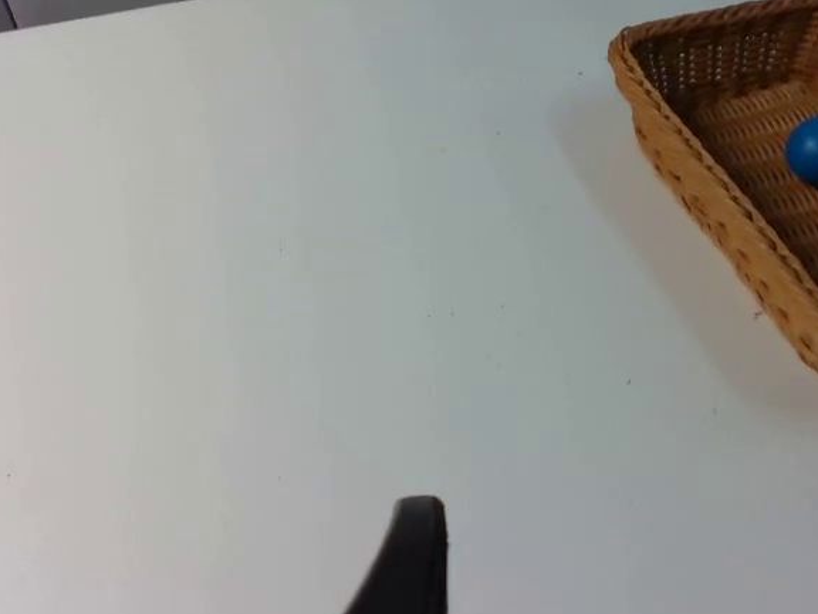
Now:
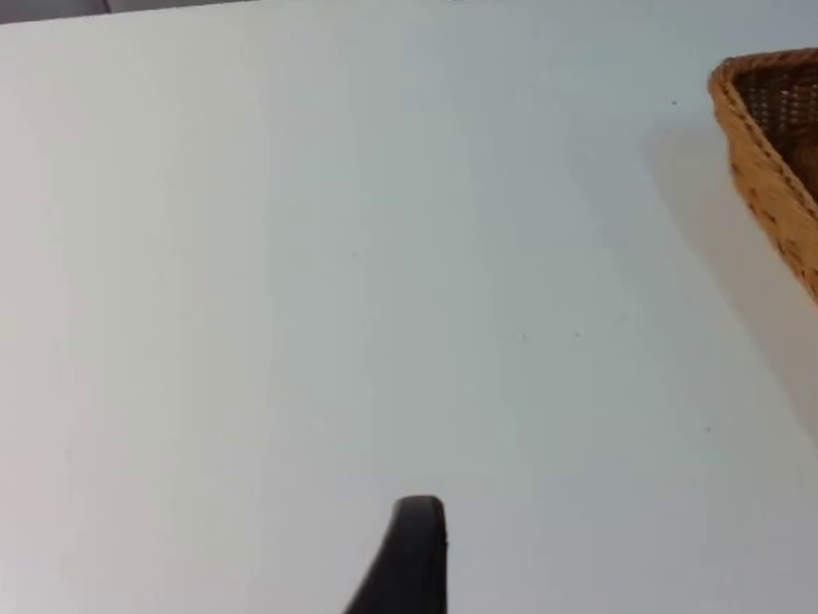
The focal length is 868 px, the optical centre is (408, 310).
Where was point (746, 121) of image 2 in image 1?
[645, 87]
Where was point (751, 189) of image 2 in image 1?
[656, 151]
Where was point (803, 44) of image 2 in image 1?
[697, 7]
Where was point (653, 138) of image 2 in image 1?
[562, 110]
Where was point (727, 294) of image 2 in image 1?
[641, 253]
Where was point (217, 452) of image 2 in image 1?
[165, 451]
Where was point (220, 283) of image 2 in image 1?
[153, 287]
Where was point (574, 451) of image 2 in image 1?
[508, 414]
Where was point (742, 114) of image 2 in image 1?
[640, 80]
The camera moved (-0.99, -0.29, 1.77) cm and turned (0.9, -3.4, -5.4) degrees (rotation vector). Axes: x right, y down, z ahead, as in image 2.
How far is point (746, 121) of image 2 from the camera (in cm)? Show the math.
Match in image 1: (645, 87)
Lens distortion: small
With the camera's turn undone = (645, 87) rotated by (-0.9, 3.4, 5.4) degrees = (720, 123)
Parallax in x = 720 - 746 = -26 px
Pixels from centre = 720 - 408 = 312 px
Depth = (focal length * move right - pixels from centre * move ahead) / parallax = (868 * (-0.99) - 312 * 1.77) / (-26) = (-859.32 - 552.24) / (-26) = -1411.56 / (-26) = 54.3 cm
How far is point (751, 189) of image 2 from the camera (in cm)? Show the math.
Match in image 1: (656, 151)
Lens distortion: small
With the camera's turn undone = (656, 151) rotated by (-0.9, 3.4, 5.4) degrees = (726, 189)
Parallax in x = 726 - 751 = -25 px
Pixels from centre = 726 - 408 = 318 px
Depth = (focal length * move right - pixels from centre * move ahead) / parallax = (868 * (-0.99) - 318 * 1.77) / (-25) = (-859.32 - 562.86) / (-25) = -1422.18 / (-25) = 56.9 cm
